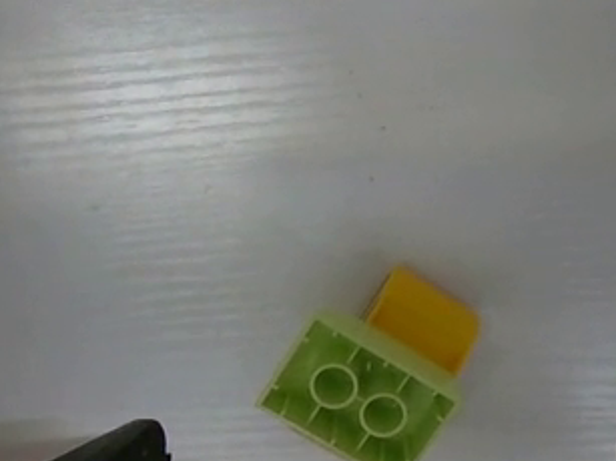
gripper aperture needed for the lime green brick? Tell me briefly.
Roughly 46 mm.
Can you tell how far the lime green brick is from the camera? Tell me briefly.
Around 219 mm.
